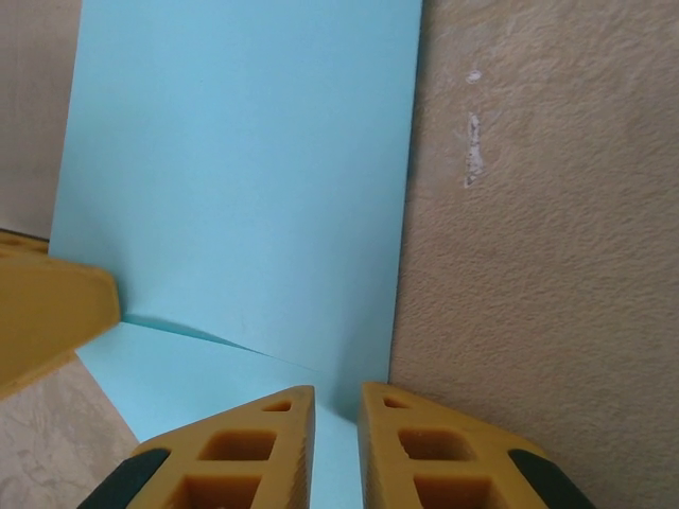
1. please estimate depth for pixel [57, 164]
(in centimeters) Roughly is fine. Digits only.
16
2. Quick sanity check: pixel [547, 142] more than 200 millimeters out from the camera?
No.
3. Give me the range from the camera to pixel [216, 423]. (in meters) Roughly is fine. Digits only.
0.07
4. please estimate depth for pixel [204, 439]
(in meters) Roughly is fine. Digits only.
0.07
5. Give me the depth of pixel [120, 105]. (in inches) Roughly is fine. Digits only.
5
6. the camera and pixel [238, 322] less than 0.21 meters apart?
Yes.
